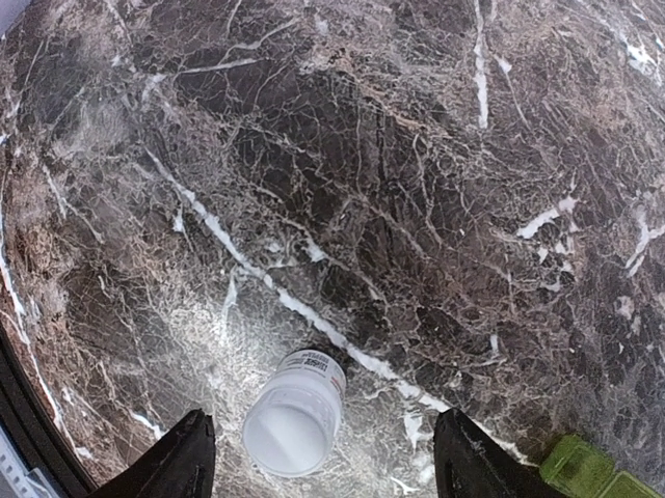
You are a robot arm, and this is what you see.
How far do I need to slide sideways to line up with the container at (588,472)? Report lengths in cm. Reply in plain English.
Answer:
Lining my fingers up with the container at (588,472) takes a sideways move of 14.3cm right.
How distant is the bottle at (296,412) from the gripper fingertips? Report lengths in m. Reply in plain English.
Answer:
Measured from the fingertips, the bottle at (296,412) is 0.011m away.
